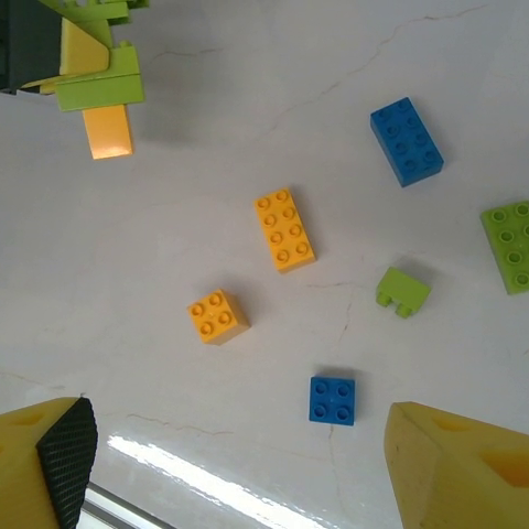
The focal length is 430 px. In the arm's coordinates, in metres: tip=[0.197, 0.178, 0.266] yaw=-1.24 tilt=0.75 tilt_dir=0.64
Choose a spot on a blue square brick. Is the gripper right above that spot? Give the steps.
Blue square brick: at (331, 399)
Spot straight below the gripper: (325, 385)
Offset right in the picture ≈ 0.003 m
Offset up in the picture ≈ -0.010 m
Picture right, in the arm's axes = (cos(yaw), sin(yaw)) = (cos(-1.24), sin(-1.24)) = (0.325, -0.946)
Picture up, in the arm's axes = (-sin(yaw), cos(yaw)) = (0.946, 0.325)
Move = offset right × picture right + offset up × picture up = 0.003 × (0.325, -0.946) + (-0.010) × (0.946, 0.325) = (-0.008, -0.006) m
Goal = tip + move = (0.197, 0.178) + (-0.008, -0.006) = (0.189, 0.172) m
Length of the move = √((-0.008)² + (-0.006)²) = 0.010 m
Lined up (within 0.02 m)? 0.010 < 0.02, so yes
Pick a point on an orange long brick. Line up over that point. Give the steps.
Orange long brick: at (282, 229)
Spot straight below the gripper: (325, 385)
Offset right in the picture ≈ -0.029 m
Offset up in the picture ≈ 0.121 m
Picture right, in the arm's axes = (cos(yaw), sin(yaw)) = (cos(-1.24), sin(-1.24)) = (0.325, -0.946)
Picture up, in the arm's axes = (-sin(yaw), cos(yaw)) = (0.946, 0.325)
Move = offset right × picture right + offset up × picture up = -0.029 × (0.325, -0.946) + 0.121 × (0.946, 0.325) = (0.105, 0.067) m
Goal = tip + move = (0.197, 0.178) + (0.105, 0.067) = (0.302, 0.245) m
Length of the move = √(0.105² + 0.067²) = 0.125 m
Lined up to begin with (within 0.02 m)? 0.125 ≥ 0.02, so no
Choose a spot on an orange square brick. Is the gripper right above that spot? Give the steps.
Orange square brick: at (217, 316)
Spot straight below the gripper: (325, 385)
Offset right in the picture ≈ -0.076 m
Offset up in the picture ≈ 0.049 m
Picture right, in the arm's axes = (cos(yaw), sin(yaw)) = (cos(-1.24), sin(-1.24)) = (0.325, -0.946)
Picture up, in the arm's axes = (-sin(yaw), cos(yaw)) = (0.946, 0.325)
Move = offset right × picture right + offset up × picture up = -0.076 × (0.325, -0.946) + 0.049 × (0.946, 0.325) = (0.022, 0.088) m
Goal = tip + move = (0.197, 0.178) + (0.022, 0.088) = (0.219, 0.266) m
Length of the move = √(0.022² + 0.088²) = 0.091 m
Lined up (within 0.02 m)? 0.091 ≥ 0.02, so no
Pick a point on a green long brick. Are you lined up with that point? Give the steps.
Green long brick: at (520, 246)
Spot straight below the gripper: (325, 385)
Offset right in the picture ≈ 0.140 m
Offset up in the picture ≈ 0.097 m
Picture right, in the arm's axes = (cos(yaw), sin(yaw)) = (cos(-1.24), sin(-1.24)) = (0.325, -0.946)
Picture up, in the arm's axes = (-sin(yaw), cos(yaw)) = (0.946, 0.325)
Move = offset right × picture right + offset up × picture up = 0.140 × (0.325, -0.946) + 0.097 × (0.946, 0.325) = (0.137, -0.101) m
Goal = tip + move = (0.197, 0.178) + (0.137, -0.101) = (0.334, 0.077) m
Length of the move = √(0.137² + (-0.101)²) = 0.170 m
Lined up (within 0.02 m)? 0.170 ≥ 0.02, so no
